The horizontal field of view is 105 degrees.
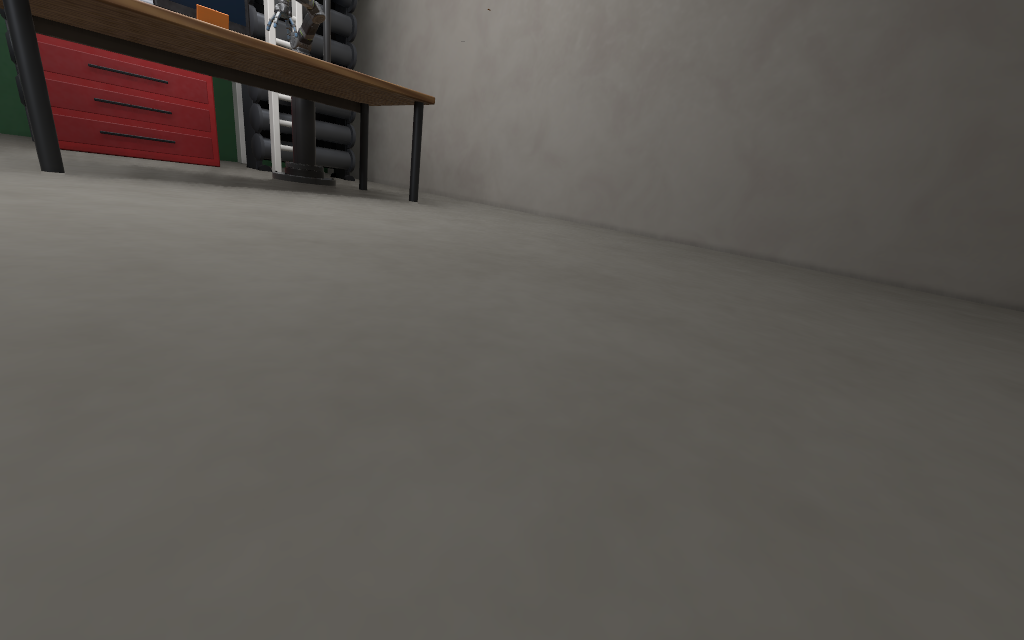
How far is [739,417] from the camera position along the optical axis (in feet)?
1.506

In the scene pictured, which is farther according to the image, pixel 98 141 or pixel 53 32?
pixel 98 141

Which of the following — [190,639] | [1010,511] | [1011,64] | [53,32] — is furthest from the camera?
[53,32]

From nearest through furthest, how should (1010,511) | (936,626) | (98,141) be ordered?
(936,626) < (1010,511) < (98,141)

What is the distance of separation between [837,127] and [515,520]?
2832mm

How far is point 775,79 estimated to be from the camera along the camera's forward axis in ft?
7.509

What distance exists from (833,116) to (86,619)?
303.3 cm

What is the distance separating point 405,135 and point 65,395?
4.926 metres

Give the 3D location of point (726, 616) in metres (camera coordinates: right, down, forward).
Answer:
(0.124, 0.171, 0.228)

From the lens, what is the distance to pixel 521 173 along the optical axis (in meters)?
3.599

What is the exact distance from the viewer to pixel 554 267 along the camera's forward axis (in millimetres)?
1203

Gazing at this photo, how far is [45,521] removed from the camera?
0.734 ft

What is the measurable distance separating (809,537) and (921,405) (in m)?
0.465

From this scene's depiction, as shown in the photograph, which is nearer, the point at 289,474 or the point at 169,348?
the point at 289,474

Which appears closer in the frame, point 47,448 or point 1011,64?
point 47,448

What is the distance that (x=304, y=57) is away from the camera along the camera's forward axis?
83.36 inches

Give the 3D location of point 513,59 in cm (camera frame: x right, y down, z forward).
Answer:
(1.3, -228.9, 346.9)

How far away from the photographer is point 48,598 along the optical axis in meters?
0.188

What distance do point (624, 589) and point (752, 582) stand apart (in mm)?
88

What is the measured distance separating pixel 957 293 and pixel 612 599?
2.758 m

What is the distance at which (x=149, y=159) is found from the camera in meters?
3.218

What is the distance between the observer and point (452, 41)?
391.6 cm

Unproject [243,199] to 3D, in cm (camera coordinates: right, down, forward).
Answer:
(-114.4, -51.3, 168.2)
